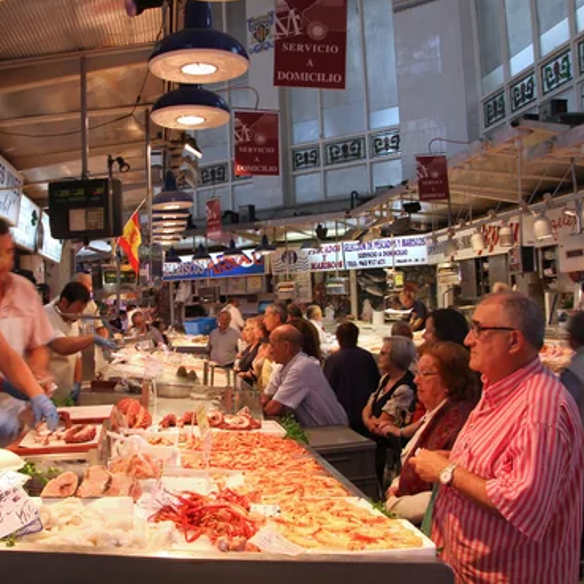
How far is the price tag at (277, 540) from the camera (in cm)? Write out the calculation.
Endpoints: (261, 527), (299, 554)
Physical size: about 13.9 cm
Size in the image = sqrt((299 - 261)^2 + (554 - 527)^2) = 47 px
Focal length: about 740 px
Depth = focal length * physical size / size in the image = 740 * 13.9 / 47 = 218.9 cm
